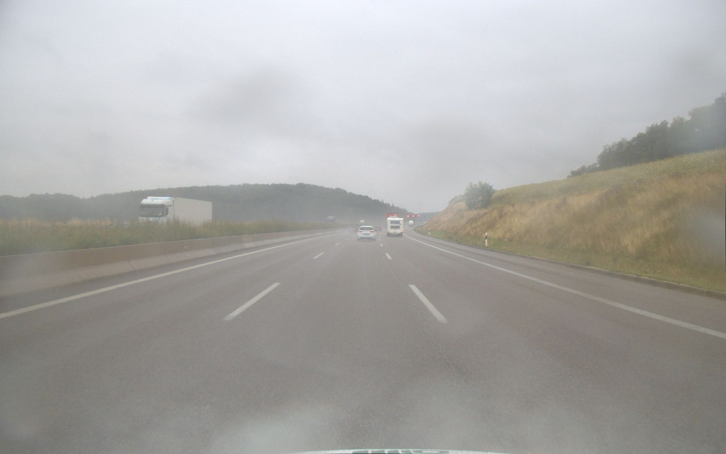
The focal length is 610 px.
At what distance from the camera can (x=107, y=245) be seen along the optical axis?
1819cm

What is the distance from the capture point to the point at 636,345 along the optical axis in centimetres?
786

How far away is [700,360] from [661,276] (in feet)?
39.3

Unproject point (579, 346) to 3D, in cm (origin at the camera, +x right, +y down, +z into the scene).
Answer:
(273, 152, 791)

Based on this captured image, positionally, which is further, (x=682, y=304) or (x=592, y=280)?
(x=592, y=280)

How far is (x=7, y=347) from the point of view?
757 cm

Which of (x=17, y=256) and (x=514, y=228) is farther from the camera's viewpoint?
(x=514, y=228)

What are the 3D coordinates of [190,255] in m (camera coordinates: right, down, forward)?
(-7.30, 1.26, 24.89)

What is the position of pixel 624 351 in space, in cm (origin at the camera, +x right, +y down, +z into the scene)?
(319, 152, 763)

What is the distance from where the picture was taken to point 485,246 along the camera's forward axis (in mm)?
44042

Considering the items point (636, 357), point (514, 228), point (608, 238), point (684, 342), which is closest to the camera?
point (636, 357)

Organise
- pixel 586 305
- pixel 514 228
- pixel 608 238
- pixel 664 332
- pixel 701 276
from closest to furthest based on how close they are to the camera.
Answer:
pixel 664 332 < pixel 586 305 < pixel 701 276 < pixel 608 238 < pixel 514 228

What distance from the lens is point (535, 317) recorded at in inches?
400

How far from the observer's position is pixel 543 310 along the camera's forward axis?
11.3 meters

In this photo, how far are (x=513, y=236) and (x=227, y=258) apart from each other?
94.3 feet

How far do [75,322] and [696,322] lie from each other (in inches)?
391

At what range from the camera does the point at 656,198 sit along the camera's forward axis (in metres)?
31.6

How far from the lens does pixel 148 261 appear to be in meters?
20.0

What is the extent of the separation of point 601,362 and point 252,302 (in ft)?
22.3

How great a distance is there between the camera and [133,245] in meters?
19.7

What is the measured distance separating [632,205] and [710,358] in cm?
2783

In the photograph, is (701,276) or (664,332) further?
(701,276)

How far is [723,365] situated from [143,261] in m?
17.2
